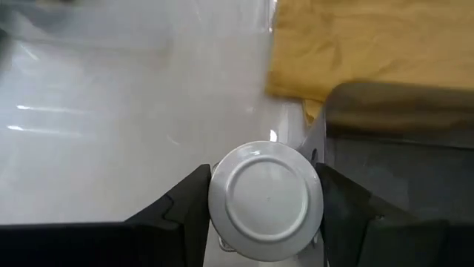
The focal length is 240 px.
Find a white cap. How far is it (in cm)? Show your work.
Location: (265, 191)
Endpoints: (209, 200), (322, 200)
Size in the image = 322 - 209 = 113 px
True size ~ 4.2 cm
Depth = focal length * true size / size in the image = 240 * 4.2 / 113 = 8.9 cm
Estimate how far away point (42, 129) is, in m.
0.220
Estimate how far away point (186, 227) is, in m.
0.069
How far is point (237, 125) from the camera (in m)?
0.223
